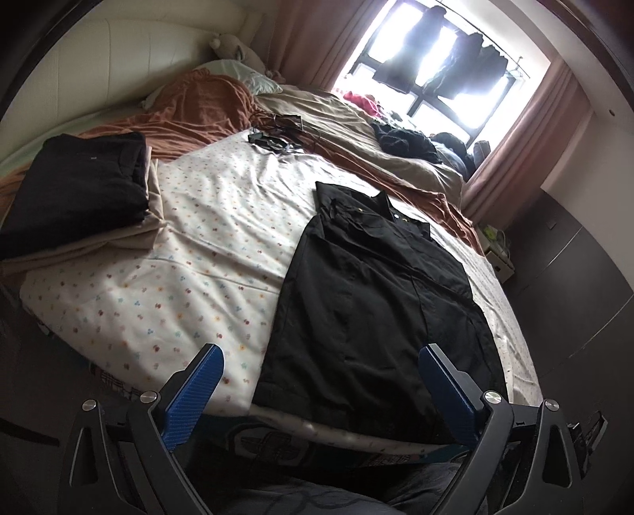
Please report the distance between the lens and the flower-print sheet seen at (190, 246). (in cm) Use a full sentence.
The distance between the lens and the flower-print sheet seen at (190, 246) is 31.5 cm.

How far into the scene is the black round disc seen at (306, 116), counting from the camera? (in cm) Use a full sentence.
I can't tell, because I don't see any black round disc.

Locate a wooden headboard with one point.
I don't see any wooden headboard in this image.

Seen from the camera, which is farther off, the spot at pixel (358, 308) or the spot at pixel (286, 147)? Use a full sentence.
From the camera's viewpoint, the farther of the spot at pixel (358, 308) and the spot at pixel (286, 147) is the spot at pixel (286, 147).

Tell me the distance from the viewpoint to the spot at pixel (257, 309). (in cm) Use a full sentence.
The spot at pixel (257, 309) has a depth from the camera of 30.3 cm.

